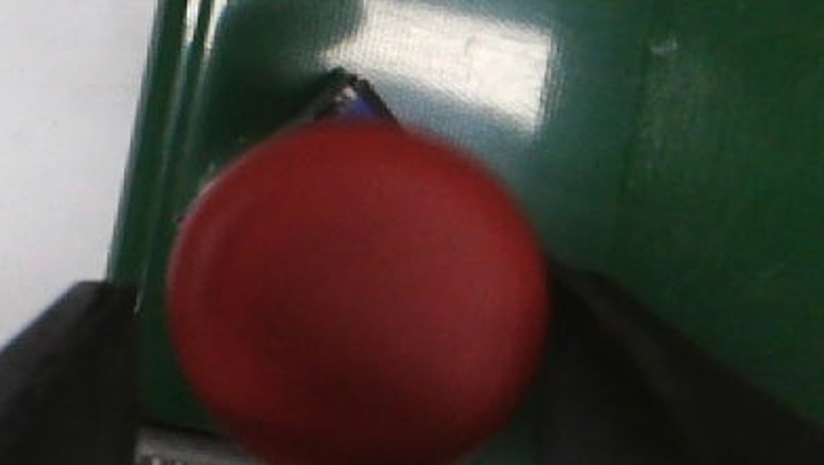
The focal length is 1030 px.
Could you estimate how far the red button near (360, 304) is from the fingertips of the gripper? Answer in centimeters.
1.7 centimeters
